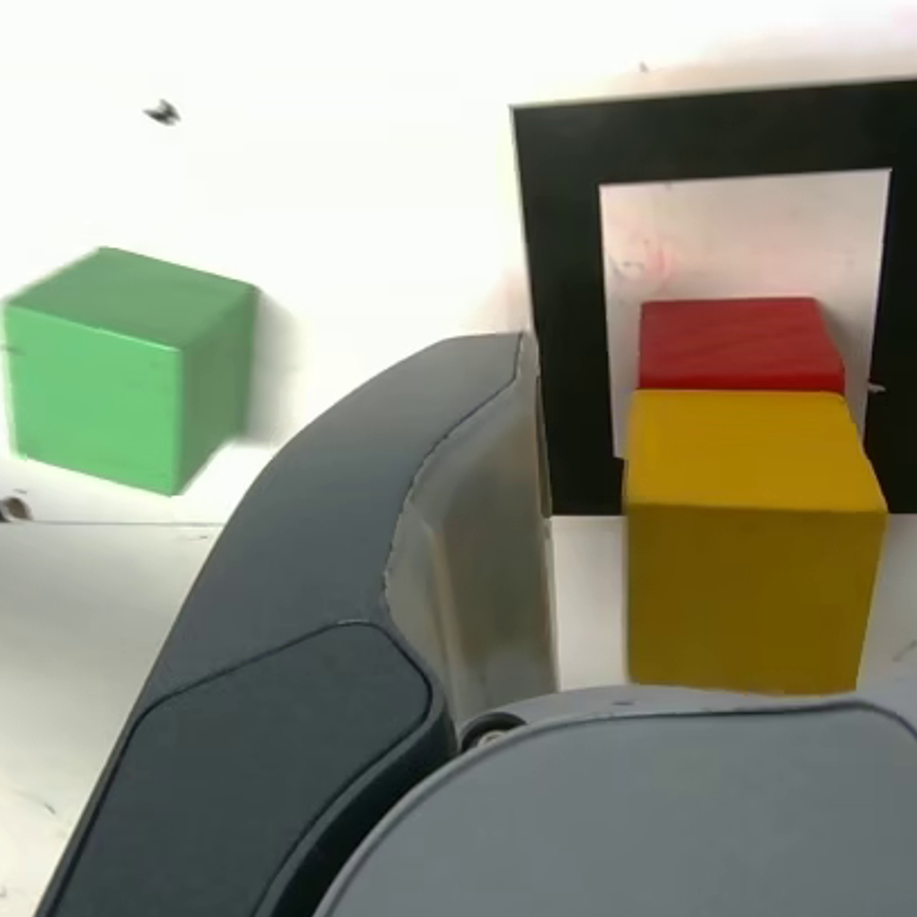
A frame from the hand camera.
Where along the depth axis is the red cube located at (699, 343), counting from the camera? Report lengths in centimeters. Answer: 18.3
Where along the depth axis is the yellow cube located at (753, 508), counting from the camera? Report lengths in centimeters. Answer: 13.5
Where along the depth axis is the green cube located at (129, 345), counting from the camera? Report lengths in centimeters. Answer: 18.5
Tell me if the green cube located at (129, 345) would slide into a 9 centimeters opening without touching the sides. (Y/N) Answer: Y
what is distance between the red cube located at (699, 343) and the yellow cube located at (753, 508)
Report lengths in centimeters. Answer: 5.7
